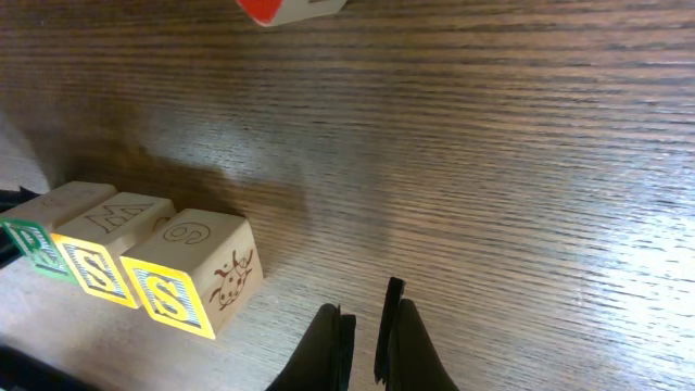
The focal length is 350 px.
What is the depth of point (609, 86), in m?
0.07
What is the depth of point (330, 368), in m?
0.06
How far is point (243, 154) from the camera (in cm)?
11.3
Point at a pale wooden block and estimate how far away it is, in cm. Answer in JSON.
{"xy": [193, 270], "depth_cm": 10.5}
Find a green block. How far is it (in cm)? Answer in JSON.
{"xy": [29, 237], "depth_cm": 13.3}
